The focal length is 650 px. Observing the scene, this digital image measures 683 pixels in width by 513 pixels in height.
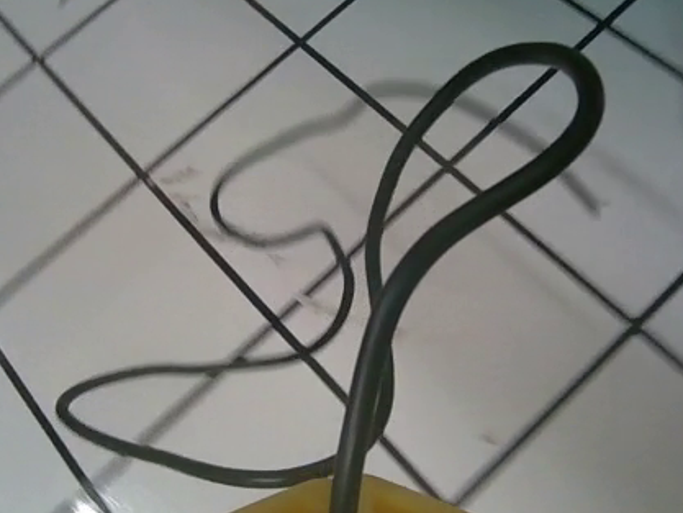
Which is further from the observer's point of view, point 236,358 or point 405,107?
point 405,107

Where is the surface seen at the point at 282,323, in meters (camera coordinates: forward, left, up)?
(0.268, 0.024, -0.028)

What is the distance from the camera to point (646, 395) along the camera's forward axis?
0.782 feet

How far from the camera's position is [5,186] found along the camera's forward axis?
31.3cm

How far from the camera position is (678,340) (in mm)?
244

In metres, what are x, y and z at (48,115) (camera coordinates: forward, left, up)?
(0.325, 0.148, 0.071)

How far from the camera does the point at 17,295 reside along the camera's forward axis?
0.29m

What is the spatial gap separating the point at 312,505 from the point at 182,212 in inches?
9.09

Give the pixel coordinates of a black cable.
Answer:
(369, 349)

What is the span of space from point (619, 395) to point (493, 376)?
46mm

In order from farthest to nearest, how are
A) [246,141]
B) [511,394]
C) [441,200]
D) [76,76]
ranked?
[76,76] → [246,141] → [441,200] → [511,394]

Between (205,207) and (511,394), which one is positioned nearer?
(511,394)

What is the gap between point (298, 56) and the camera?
0.32 meters

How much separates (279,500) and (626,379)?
197mm

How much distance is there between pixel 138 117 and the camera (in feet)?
1.04

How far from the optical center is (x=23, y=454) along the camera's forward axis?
262 millimetres

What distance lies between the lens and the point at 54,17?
34.8 cm

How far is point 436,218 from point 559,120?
7.0cm
